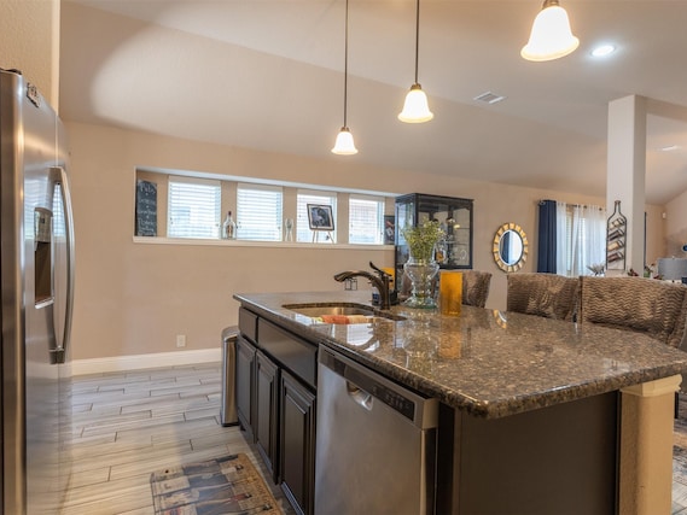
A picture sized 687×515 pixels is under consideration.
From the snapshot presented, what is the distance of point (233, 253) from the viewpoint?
445 cm

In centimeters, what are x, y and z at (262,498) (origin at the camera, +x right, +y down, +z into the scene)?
(-40, 119, 197)

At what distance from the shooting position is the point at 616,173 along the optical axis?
13.5ft

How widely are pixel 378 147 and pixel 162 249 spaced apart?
2.68 metres

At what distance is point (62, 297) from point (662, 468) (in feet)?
7.14

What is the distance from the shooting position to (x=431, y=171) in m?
5.50

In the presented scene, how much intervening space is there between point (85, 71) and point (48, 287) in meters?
2.55

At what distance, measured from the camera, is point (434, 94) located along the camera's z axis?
4.17 metres

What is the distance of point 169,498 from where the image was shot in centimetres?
196

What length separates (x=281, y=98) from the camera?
12.6 feet

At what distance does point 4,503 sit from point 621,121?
17.5 ft

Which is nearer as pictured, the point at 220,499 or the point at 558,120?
the point at 220,499

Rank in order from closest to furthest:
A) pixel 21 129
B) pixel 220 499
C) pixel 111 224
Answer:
pixel 21 129
pixel 220 499
pixel 111 224

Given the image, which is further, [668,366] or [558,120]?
[558,120]

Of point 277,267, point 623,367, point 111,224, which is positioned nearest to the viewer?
point 623,367

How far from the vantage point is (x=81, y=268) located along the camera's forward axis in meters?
3.78

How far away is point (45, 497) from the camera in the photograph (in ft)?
4.88

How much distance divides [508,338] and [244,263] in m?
3.56

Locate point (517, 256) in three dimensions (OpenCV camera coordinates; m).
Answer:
(2.84, -0.02, 6.41)

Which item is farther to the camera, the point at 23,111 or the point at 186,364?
the point at 186,364

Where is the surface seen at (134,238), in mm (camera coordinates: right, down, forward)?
(-2063, -191, 3985)

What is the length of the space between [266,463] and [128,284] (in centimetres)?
270

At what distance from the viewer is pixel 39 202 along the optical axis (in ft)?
4.46
